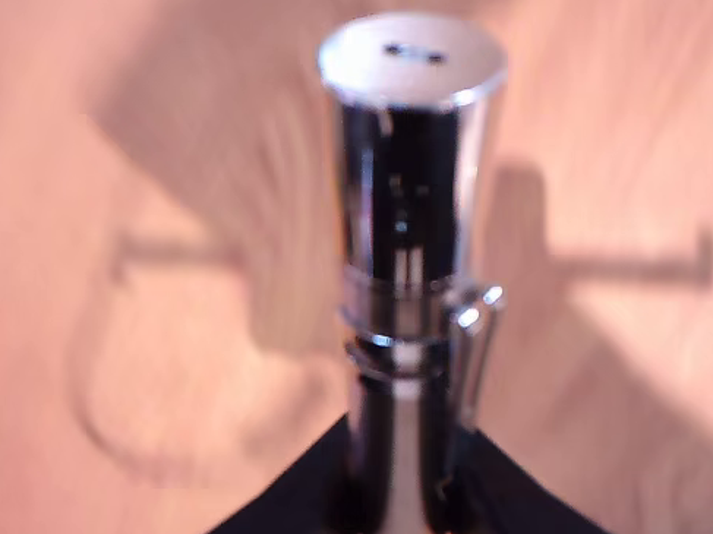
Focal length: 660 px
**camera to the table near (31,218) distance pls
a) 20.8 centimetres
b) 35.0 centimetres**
a)

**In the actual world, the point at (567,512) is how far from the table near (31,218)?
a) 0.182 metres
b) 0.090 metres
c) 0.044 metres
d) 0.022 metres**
a)

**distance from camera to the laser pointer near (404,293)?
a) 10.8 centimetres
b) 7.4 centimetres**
b)

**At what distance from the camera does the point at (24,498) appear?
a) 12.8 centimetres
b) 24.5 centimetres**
b)

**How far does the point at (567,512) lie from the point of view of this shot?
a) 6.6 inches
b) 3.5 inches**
b)

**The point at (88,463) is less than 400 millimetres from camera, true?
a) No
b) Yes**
b)

